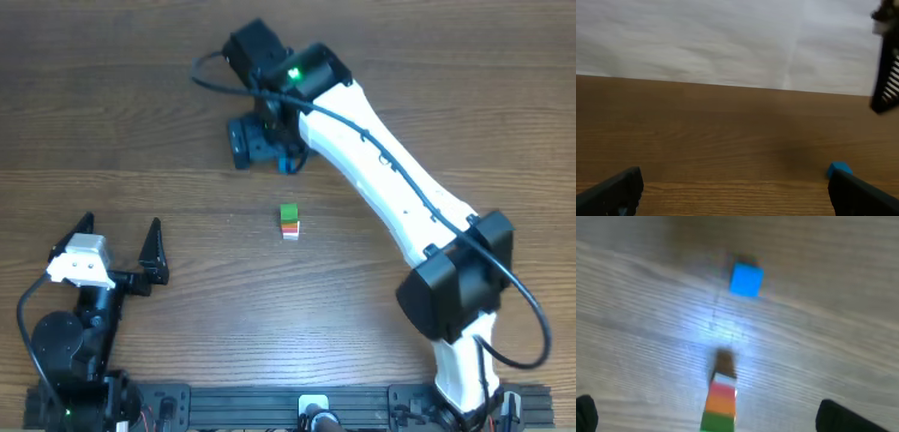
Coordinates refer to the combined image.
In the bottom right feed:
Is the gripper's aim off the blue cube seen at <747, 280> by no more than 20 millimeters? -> Nope.
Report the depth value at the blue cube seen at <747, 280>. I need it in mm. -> 213 millimeters.
